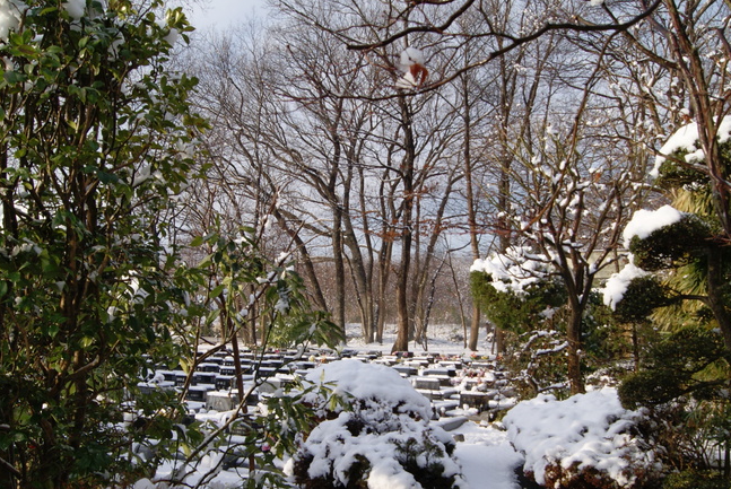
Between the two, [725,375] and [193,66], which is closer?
[725,375]

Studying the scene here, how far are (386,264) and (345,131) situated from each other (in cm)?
651

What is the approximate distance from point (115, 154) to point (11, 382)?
1.08m

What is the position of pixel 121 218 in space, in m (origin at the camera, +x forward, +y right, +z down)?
(3.41, -1.14, -0.12)

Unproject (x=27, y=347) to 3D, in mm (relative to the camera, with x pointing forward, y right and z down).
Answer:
(3164, -1485, 452)

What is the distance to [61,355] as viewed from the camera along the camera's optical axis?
3213 mm

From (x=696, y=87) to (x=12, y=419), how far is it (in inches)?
146

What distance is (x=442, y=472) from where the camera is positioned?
19.3ft

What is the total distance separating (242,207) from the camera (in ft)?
80.7

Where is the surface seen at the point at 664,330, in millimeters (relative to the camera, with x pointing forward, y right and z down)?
(7497, 3077, 887)

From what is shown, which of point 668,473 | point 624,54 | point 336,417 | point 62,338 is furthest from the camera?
point 624,54

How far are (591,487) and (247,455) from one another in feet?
11.8

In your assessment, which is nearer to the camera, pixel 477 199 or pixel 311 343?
pixel 311 343

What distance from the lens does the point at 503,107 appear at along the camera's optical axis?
1861cm

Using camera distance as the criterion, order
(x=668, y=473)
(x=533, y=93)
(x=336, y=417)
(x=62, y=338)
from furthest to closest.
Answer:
(x=533, y=93)
(x=336, y=417)
(x=668, y=473)
(x=62, y=338)

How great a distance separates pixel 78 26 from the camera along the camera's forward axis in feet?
9.95

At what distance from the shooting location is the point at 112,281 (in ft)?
10.3

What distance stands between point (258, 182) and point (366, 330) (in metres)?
9.23

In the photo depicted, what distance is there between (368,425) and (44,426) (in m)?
3.81

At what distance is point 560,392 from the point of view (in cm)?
927

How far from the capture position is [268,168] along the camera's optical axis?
2429 cm

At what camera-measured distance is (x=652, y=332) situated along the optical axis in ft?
24.6

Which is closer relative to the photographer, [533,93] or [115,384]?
[115,384]
